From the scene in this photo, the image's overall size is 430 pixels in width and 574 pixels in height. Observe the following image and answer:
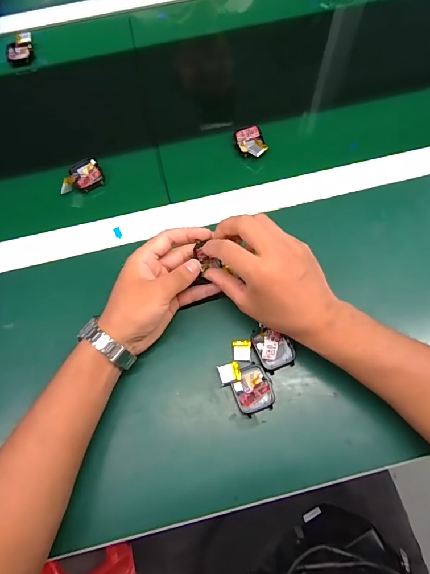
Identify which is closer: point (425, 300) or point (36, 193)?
point (425, 300)

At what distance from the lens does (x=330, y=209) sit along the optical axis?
0.44 m

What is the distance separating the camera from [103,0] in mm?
617

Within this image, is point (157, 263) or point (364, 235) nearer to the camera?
point (157, 263)

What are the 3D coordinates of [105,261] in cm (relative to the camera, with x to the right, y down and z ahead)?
(-13.1, -3.0, 43.6)

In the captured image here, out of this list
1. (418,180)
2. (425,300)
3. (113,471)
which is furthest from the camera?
(418,180)

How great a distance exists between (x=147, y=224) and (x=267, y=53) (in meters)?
0.78

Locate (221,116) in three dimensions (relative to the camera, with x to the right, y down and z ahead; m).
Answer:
(0.020, -0.529, 1.133)

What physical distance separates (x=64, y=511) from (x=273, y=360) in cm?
23.5

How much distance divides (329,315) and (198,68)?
985 millimetres

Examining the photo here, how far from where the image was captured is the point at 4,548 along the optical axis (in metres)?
0.27

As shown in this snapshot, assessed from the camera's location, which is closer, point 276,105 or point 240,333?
point 240,333

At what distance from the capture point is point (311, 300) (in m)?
0.32

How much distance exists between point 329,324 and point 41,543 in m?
0.30

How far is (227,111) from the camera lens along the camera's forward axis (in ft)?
3.69

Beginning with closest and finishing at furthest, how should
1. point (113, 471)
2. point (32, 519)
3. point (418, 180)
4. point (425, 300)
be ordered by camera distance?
point (32, 519) < point (113, 471) < point (425, 300) < point (418, 180)

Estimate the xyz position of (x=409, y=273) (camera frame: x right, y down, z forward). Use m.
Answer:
(0.219, -0.016, 0.410)

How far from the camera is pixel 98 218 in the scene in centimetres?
48.8

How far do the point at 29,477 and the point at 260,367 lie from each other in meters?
0.22

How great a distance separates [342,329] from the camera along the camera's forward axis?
324 mm

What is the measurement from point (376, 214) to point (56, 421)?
403 mm

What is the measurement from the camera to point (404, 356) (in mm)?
314

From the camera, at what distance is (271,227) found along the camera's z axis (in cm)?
32.7
